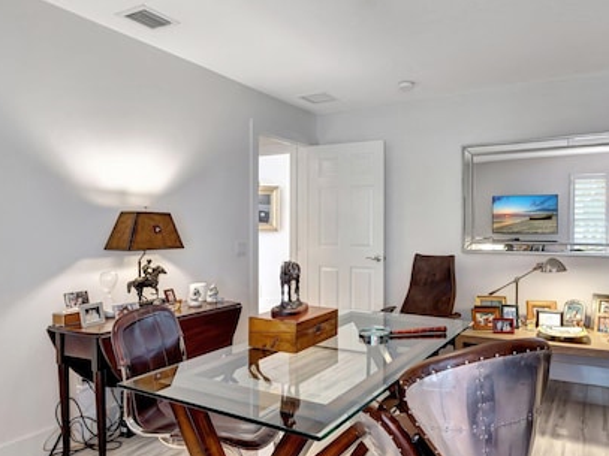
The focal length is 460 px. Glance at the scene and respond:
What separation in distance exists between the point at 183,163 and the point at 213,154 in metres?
0.31

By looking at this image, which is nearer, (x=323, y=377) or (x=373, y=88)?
(x=323, y=377)

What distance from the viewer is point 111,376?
8.58 feet

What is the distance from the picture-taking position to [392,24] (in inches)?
109

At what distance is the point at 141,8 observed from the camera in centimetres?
274

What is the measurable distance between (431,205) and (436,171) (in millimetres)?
324

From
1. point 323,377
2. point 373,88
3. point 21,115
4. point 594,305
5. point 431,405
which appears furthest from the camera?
point 373,88

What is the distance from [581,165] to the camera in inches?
137

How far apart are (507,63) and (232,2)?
203cm

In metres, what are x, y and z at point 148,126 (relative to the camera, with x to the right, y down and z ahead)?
(-1.04, -0.70, 3.34)

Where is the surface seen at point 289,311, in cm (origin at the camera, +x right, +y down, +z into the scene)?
(-6, 40, 221)

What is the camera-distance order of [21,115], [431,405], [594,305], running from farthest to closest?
[594,305] → [21,115] → [431,405]

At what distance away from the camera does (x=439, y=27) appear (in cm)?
277

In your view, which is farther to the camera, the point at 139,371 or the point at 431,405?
the point at 139,371

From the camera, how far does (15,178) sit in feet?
8.79

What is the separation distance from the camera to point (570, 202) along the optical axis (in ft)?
11.5

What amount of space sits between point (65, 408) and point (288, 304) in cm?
145

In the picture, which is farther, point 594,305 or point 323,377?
point 594,305

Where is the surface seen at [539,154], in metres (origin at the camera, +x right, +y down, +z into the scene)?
(1.97, -0.61, 3.66)

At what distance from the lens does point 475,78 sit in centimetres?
366

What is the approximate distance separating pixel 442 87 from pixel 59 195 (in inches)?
118

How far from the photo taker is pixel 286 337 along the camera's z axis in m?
2.11

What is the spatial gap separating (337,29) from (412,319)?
1843 millimetres
